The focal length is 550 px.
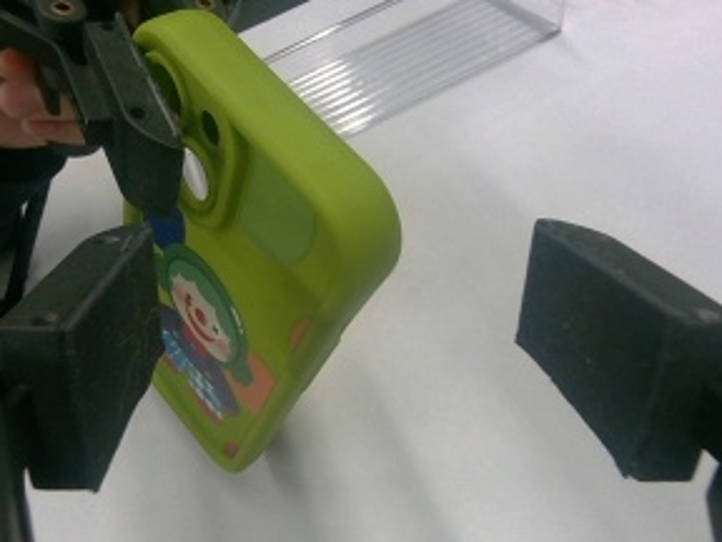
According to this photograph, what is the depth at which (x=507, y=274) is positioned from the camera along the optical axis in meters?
0.264

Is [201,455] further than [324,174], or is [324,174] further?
[201,455]

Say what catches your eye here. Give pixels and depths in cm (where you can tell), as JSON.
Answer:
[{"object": "case", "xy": [274, 232], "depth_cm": 11.2}, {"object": "clear tray", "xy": [424, 43]}]

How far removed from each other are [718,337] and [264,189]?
0.077 meters

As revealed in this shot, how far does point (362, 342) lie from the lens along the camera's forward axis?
25.6 cm

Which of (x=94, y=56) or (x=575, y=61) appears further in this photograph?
(x=575, y=61)

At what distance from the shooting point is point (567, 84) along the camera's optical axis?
0.344 m

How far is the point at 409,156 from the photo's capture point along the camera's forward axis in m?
0.333

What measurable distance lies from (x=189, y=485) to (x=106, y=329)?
17.7 cm

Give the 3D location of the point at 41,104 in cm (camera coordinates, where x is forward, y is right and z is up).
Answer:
(17.9, -11.2, 5.9)

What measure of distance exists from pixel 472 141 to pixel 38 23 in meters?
0.251

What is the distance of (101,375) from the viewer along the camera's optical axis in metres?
0.075

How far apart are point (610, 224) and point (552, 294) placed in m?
0.197

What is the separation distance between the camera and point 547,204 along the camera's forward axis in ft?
0.942

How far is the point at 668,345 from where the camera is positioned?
0.073m

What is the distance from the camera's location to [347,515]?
208 millimetres

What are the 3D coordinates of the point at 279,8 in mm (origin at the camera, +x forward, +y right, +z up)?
(497, -76, 243)

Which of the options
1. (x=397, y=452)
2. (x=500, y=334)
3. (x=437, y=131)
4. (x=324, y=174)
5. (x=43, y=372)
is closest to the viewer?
(x=43, y=372)
